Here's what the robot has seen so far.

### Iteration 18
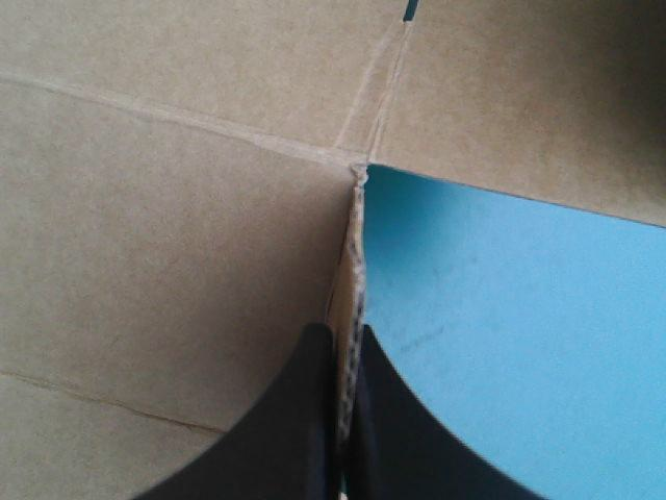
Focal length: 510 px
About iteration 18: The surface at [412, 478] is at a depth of 64 mm.
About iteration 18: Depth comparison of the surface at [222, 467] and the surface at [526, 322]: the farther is the surface at [526, 322].

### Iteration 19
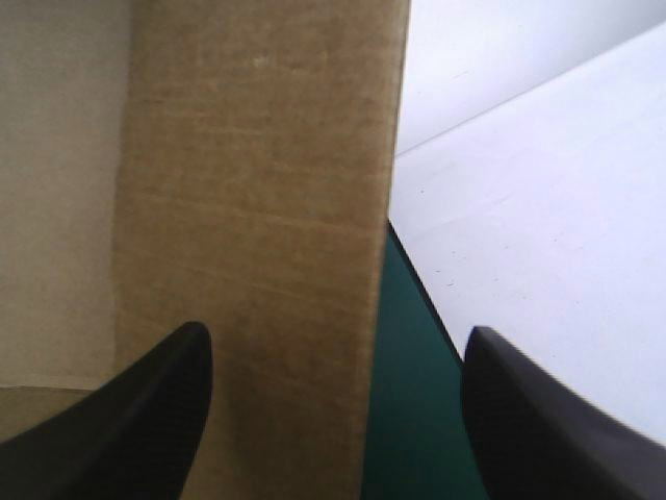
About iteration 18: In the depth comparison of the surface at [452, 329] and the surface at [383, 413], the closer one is the surface at [383, 413].
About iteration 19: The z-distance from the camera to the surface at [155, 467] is 89 mm.
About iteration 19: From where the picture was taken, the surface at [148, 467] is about 86 mm away.
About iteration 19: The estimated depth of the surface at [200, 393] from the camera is 112 mm.
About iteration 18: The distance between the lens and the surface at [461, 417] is 255 mm.
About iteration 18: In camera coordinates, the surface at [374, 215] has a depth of 263 mm.
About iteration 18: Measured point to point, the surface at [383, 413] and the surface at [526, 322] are 212 mm apart.
